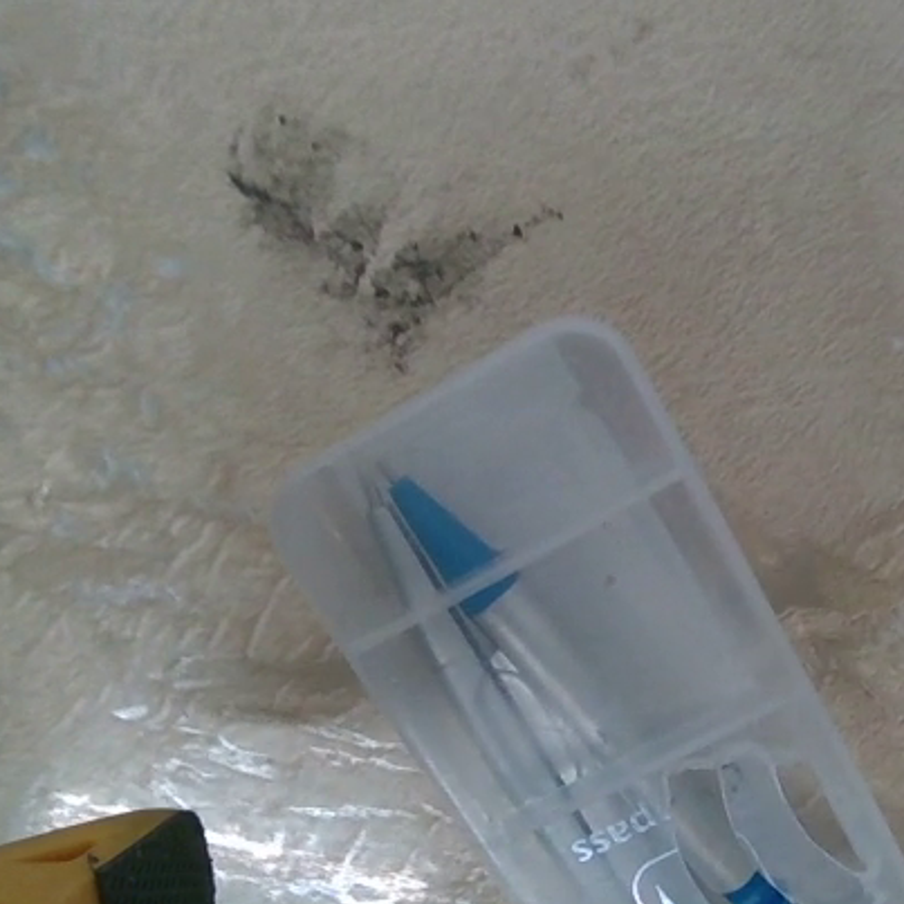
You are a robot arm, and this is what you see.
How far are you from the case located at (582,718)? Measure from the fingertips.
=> 2.0 centimetres from the fingertips.
